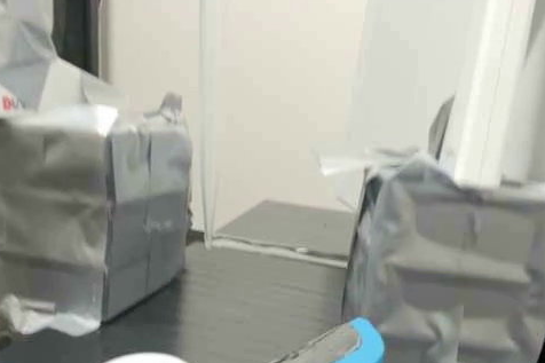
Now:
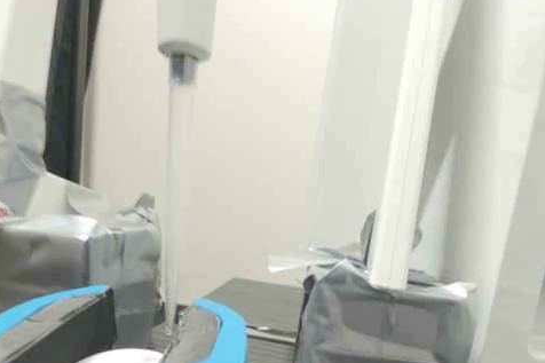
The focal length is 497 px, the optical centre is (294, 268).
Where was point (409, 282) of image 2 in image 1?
[501, 180]
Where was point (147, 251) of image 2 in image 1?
[176, 155]
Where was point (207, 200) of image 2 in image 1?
[234, 119]
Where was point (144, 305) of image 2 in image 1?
[176, 218]
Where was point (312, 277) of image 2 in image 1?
[375, 179]
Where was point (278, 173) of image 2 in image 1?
[310, 87]
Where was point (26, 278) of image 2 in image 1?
[43, 182]
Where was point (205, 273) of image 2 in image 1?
[233, 198]
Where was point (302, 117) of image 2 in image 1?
[338, 20]
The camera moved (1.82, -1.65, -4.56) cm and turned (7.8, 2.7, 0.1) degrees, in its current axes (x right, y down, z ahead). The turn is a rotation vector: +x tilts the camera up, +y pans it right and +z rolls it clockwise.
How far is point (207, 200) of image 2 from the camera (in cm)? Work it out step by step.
Match in image 1: (234, 119)
Lens distortion: small
With the camera's turn undone = (234, 119) rotated by (-7.8, -2.7, -0.1) degrees = (212, 190)
Parallax in y = 190 - 200 = -10 px
Pixels from centre = 190 - 268 = -78 px
Depth = (focal length * move down - pixels from centre * move ahead) / parallax = (497 * (-1.65) - (-78) * (-4.56)) / (-10) = (-820.05 - 355.68) / (-10) = -1175.73 / (-10) = 117.6 cm
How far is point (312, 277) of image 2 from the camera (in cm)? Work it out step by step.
Match in image 1: (375, 179)
Lens distortion: small
With the camera's turn undone = (375, 179) rotated by (-7.8, -2.7, -0.1) degrees = (350, 248)
Parallax in x = 350 - 312 = 38 px
Pixels from centre = 350 - 294 = 56 px
Depth = (focal length * move right - pixels from centre * move ahead) / parallax = (497 * 1.82 - 56 * (-4.56)) / 38 = (904.54 - (-255.36)) / 38 = 1159.9 / 38 = 30.5 cm
